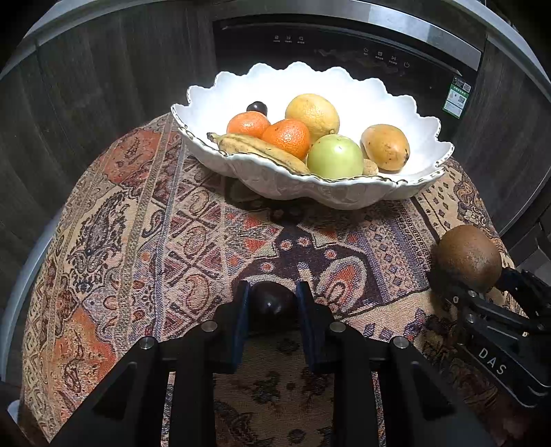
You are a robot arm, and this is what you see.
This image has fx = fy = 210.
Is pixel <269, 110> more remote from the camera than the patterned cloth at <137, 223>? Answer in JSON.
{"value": true}

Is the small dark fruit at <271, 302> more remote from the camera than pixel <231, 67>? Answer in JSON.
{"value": false}

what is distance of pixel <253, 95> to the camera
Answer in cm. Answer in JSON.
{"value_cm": 24.6}

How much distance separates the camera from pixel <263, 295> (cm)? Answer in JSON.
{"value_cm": 10.6}

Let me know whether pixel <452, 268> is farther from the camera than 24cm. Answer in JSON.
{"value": false}

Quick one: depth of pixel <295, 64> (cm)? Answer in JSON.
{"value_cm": 24.9}

